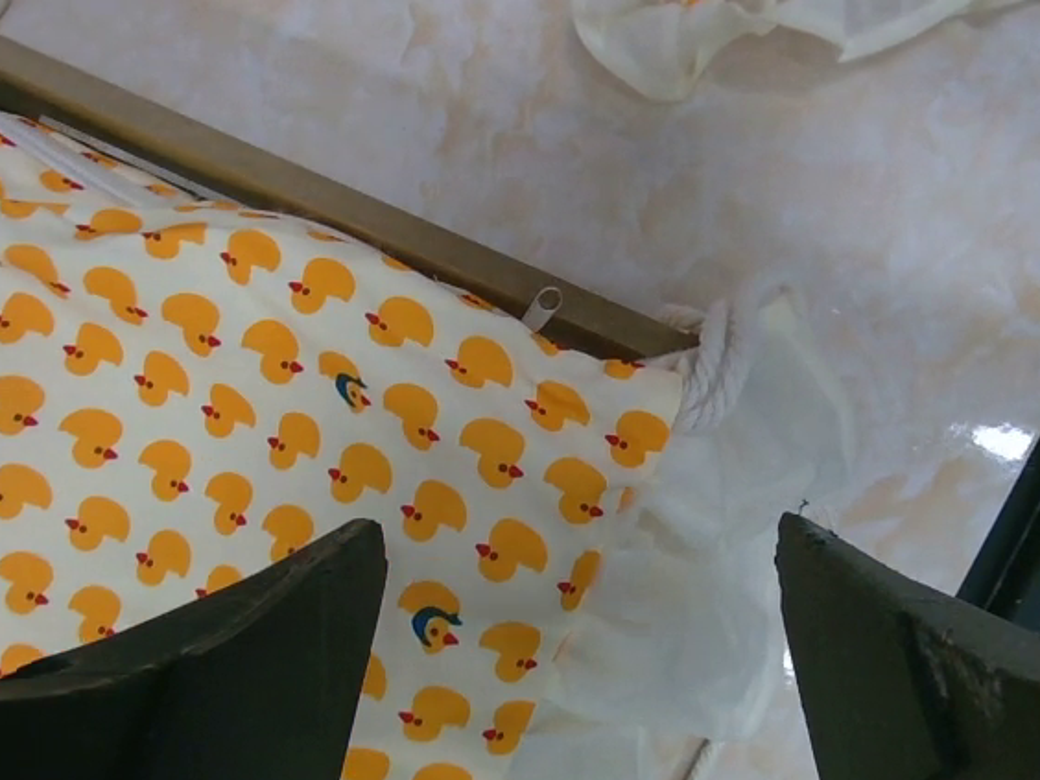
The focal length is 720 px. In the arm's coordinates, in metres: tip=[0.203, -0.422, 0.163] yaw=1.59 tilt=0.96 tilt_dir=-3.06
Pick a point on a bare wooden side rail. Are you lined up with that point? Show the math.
Bare wooden side rail: pixel (15, 78)
Where the gripper would land if lowered straight down: (586, 532)
Offset right in the picture ~ -0.162 m
Offset up in the picture ~ 0.127 m
Picture right, in the arm's axes = (cos(yaw), sin(yaw)) = (cos(1.59), sin(1.59)) = (-0.019, 1.000)
Picture up, in the arm's axes = (-sin(yaw), cos(yaw)) = (-1.000, -0.019)
Move = offset right * picture right + offset up * picture up = -0.162 * (-0.019, 1.000) + 0.127 * (-1.000, -0.019) = (-0.124, -0.164) m
Goal = tip + move = (0.203, -0.422) + (-0.124, -0.164) = (0.079, -0.586) m
Distance to move = sqrt((-0.124)**2 + (-0.164)**2) = 0.206 m
Lined up (within 0.02 m)? 0.206 >= 0.02, so no
